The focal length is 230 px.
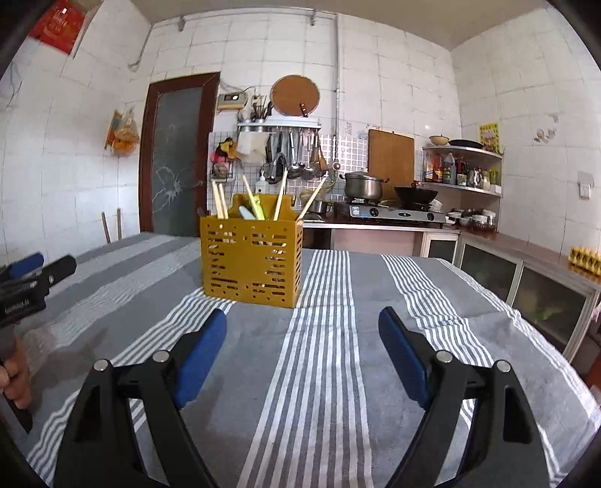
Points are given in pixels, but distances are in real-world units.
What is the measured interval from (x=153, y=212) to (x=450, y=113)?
9.393ft

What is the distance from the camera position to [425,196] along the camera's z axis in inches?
52.98

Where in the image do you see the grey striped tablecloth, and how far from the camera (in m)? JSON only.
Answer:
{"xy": [327, 338], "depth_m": 0.263}

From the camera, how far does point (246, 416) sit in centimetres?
14.7

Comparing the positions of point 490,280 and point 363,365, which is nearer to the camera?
point 363,365

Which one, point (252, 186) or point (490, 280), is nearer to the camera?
point (490, 280)

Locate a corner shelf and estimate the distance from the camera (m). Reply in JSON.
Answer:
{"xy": [465, 188], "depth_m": 1.417}

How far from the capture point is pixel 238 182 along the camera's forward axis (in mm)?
1608

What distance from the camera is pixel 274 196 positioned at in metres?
0.39

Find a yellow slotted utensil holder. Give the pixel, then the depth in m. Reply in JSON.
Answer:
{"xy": [252, 259], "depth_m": 0.330}

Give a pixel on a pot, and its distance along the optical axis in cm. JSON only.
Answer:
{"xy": [363, 186], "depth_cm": 132.8}

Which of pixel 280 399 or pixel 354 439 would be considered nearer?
pixel 354 439

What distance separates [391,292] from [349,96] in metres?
1.73

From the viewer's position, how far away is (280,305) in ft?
1.11

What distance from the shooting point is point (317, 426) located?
5.58 inches

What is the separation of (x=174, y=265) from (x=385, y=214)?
1.13 m

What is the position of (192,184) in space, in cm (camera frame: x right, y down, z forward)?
(-82.6, -47.8, 157.9)

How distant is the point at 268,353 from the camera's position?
9.12 inches

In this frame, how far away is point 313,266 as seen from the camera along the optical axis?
0.51 m

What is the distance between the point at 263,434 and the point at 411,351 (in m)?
0.14

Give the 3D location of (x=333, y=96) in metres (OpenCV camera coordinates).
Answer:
(0.251, -1.169, 1.516)
